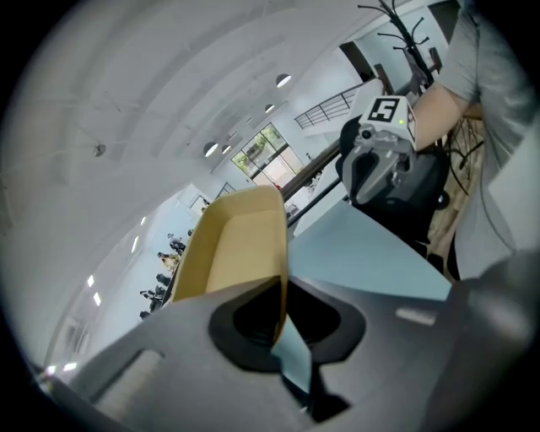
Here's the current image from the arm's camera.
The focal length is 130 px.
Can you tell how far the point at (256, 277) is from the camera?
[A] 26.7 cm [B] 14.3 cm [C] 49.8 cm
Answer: [B] 14.3 cm
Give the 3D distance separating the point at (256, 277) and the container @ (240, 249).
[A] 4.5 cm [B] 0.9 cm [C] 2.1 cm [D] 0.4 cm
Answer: [A] 4.5 cm
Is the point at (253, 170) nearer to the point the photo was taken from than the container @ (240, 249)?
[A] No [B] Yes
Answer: [A] No
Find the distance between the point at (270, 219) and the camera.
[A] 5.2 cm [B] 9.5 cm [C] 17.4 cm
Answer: [C] 17.4 cm
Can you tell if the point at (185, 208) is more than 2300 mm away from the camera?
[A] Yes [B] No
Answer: [A] Yes
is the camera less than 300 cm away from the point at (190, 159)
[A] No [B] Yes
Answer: [A] No
